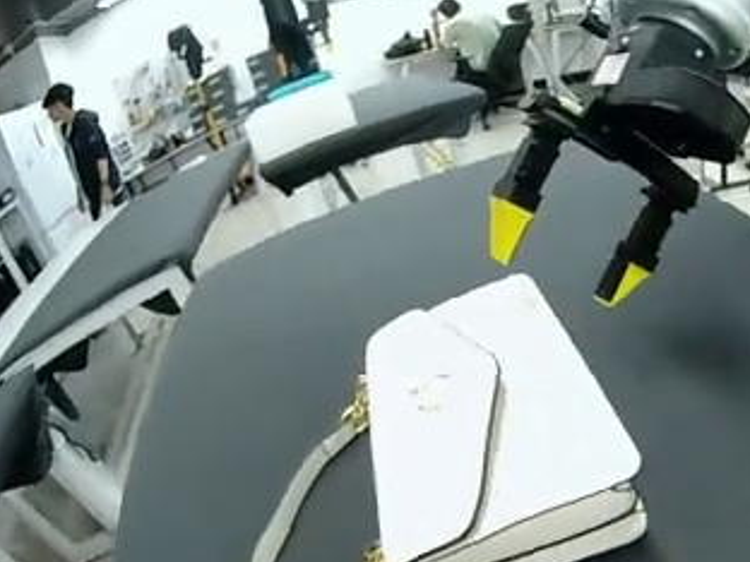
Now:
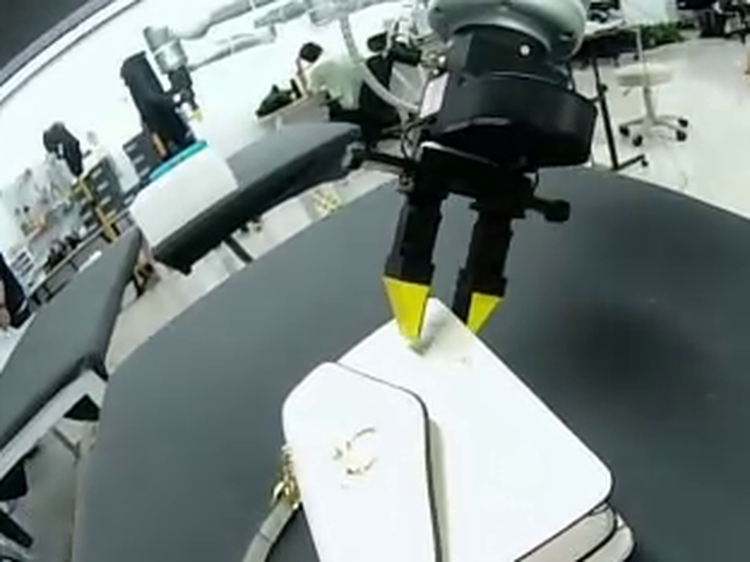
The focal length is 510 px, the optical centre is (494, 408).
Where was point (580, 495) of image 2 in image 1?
[610, 471]
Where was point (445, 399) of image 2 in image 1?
[518, 366]
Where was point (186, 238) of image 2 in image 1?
[295, 162]
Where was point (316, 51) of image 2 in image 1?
[454, 8]
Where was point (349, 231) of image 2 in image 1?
[459, 191]
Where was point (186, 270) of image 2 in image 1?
[288, 191]
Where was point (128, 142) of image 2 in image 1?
[252, 57]
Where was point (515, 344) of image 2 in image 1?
[592, 332]
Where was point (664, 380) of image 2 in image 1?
[716, 396]
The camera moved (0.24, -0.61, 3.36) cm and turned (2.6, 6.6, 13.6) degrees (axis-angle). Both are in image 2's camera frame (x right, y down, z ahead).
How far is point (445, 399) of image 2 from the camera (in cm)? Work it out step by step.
Match in image 1: (518, 366)
Lens distortion: small
Without the rotation = (518, 366) rotated by (-2.6, -6.6, -13.6) degrees = (452, 391)
Disparity in y = 391 - 399 = -8 px, too small to triangulate
Estimated depth ≈ 26.8 cm
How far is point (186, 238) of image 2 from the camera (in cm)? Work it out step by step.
Match in image 1: (295, 162)
Lens distortion: too large to triangulate
Estimated depth ≈ 120.1 cm
